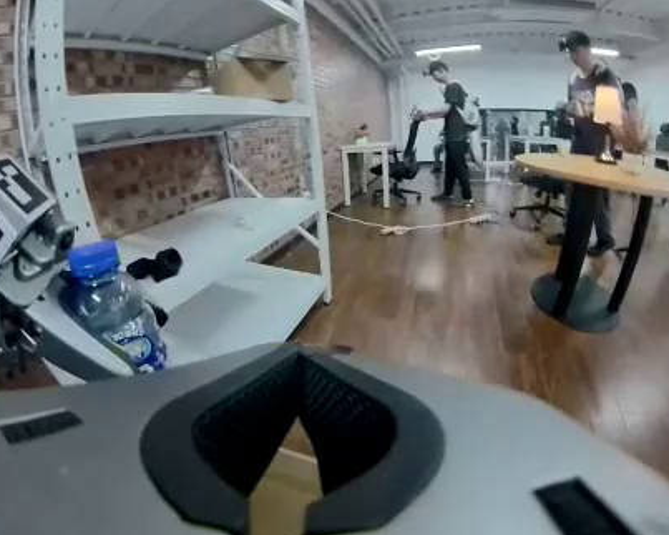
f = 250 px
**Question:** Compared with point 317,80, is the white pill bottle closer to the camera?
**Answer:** The camera can't see the white pill bottle from here.

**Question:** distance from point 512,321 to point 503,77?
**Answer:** ~17.4 ft

